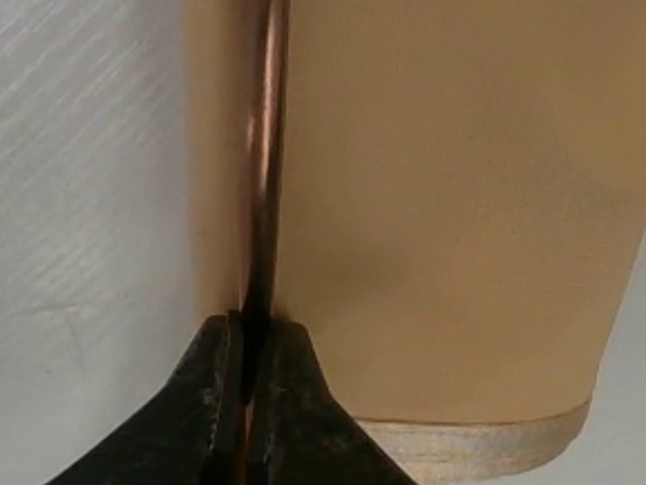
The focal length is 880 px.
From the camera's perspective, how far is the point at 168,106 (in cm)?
15.8

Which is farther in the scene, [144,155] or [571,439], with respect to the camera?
[571,439]

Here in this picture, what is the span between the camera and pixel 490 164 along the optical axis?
0.165m

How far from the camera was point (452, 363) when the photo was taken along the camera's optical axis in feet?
0.622

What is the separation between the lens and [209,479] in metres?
0.080

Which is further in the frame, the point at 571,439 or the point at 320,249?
the point at 571,439

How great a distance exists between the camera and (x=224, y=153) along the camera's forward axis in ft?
0.520

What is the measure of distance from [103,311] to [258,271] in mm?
36

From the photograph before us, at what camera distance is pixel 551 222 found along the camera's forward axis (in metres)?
0.174

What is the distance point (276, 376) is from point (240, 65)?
0.062 m

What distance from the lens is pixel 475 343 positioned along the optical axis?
0.188 metres

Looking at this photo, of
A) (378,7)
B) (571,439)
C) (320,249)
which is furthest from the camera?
(571,439)

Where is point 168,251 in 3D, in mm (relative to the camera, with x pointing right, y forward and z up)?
(-31, 174, -2)

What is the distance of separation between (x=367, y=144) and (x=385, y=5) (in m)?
0.025

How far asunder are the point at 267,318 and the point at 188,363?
2.6 cm

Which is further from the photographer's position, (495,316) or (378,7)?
(495,316)

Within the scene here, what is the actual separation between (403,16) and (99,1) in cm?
5.2

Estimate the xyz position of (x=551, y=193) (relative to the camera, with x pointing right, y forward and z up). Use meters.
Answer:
(0.044, 0.171, 0.010)

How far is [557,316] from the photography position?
188mm

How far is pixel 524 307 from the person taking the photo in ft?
0.607

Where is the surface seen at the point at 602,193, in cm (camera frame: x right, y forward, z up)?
(5.5, 17.3, 1.0)

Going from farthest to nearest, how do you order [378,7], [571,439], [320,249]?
[571,439] → [320,249] → [378,7]

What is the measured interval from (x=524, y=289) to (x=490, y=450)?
45mm
